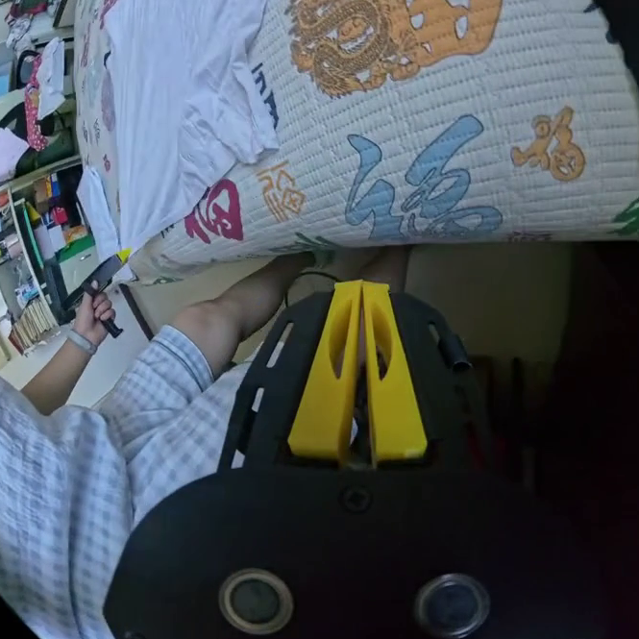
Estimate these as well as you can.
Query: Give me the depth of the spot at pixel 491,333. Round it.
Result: Close to 70 centimeters.
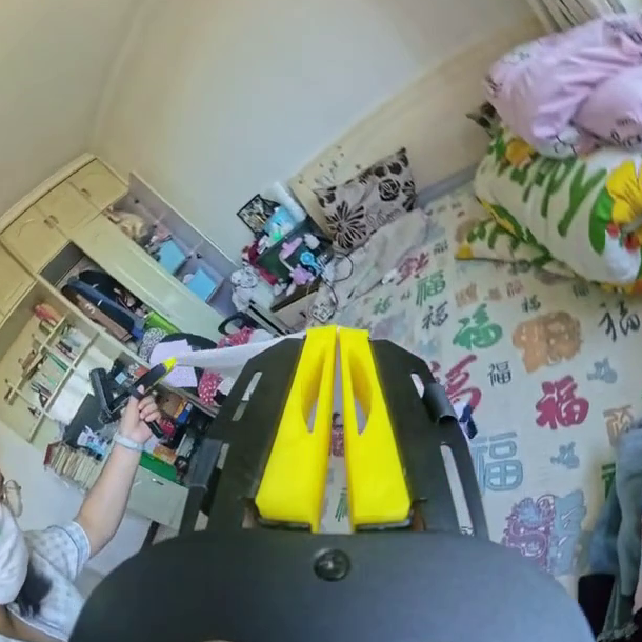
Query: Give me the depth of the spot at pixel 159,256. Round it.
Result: Close to 268 centimeters.
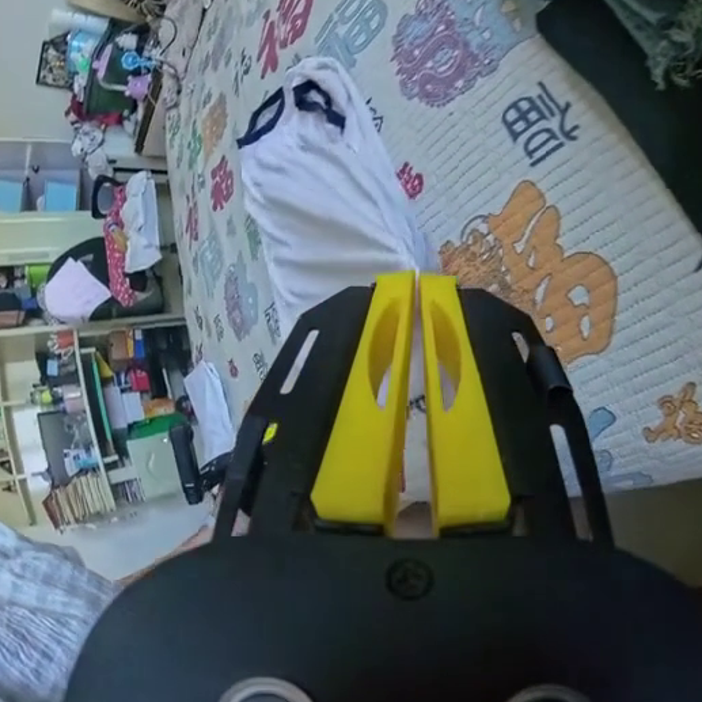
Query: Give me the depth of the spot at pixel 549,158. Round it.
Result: Close to 25 centimeters.
